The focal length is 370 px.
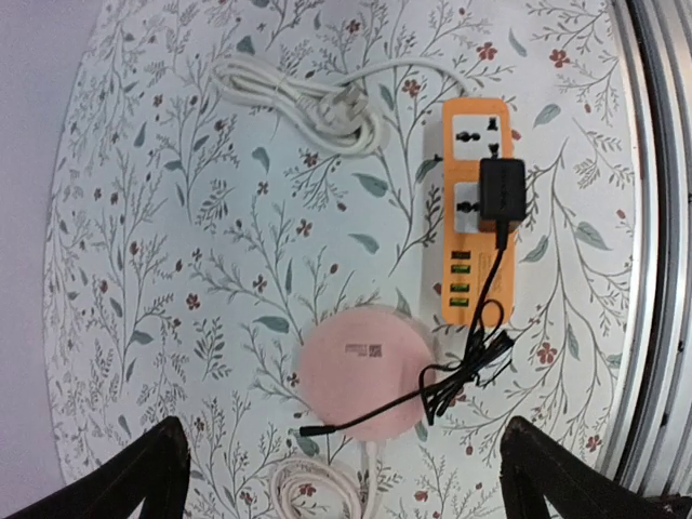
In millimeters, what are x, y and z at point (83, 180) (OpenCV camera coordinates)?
(-348, -100, 405)

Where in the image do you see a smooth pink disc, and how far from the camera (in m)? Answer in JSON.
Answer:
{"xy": [362, 369], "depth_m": 0.252}

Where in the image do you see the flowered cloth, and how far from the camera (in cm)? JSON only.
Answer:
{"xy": [174, 249], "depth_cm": 34.5}

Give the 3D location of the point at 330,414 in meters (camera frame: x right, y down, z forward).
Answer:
(-0.009, 0.120, 0.259)

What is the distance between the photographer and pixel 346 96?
295 millimetres

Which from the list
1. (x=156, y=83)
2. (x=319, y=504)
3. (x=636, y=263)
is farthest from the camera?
(x=156, y=83)

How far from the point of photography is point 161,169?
356mm

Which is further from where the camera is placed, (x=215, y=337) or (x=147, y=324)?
(x=147, y=324)

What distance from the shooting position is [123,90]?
1.276 ft

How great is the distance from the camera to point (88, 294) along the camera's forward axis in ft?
1.286

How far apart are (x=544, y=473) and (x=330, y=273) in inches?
9.30

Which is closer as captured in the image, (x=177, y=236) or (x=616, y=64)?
(x=616, y=64)

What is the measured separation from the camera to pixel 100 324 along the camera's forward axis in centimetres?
38.3

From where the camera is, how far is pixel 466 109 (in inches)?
9.27

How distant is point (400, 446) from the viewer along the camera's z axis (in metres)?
0.270

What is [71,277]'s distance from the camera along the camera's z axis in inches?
15.96

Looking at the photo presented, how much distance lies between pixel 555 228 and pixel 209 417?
13.89 inches

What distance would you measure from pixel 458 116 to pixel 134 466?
25.8cm

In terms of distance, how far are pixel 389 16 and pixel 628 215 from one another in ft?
0.865
